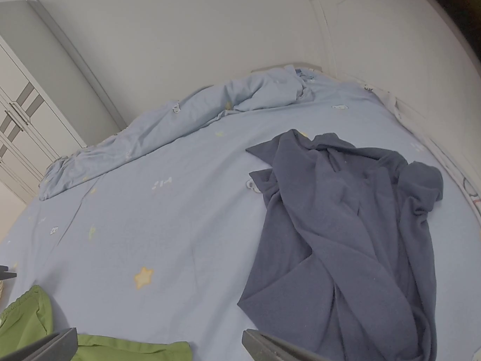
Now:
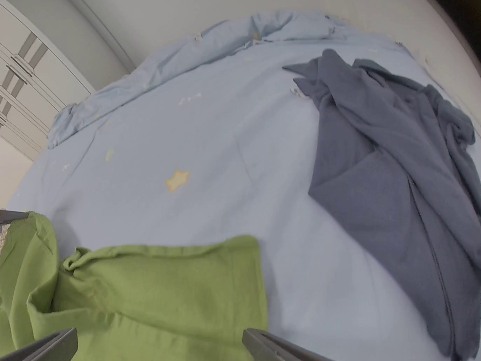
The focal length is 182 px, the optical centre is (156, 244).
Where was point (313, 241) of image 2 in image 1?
[234, 346]
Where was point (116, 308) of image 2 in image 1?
out of view
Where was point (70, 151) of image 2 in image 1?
[59, 212]
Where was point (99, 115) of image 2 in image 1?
[86, 178]
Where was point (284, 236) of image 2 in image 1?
[213, 341]
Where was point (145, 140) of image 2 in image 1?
[122, 225]
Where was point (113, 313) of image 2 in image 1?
out of view
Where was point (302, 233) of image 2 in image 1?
[227, 340]
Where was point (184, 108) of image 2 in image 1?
[156, 194]
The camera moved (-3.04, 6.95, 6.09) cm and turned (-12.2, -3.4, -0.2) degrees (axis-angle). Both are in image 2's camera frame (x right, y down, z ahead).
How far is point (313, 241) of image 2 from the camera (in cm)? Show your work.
Same point in image 1: (234, 346)
Lens distortion: too large to triangulate
Depth by eye ≈ 11.1 cm
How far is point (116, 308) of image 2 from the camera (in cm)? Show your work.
Same point in image 1: out of view, so can't triangulate
Depth by eye ≈ 16.4 cm
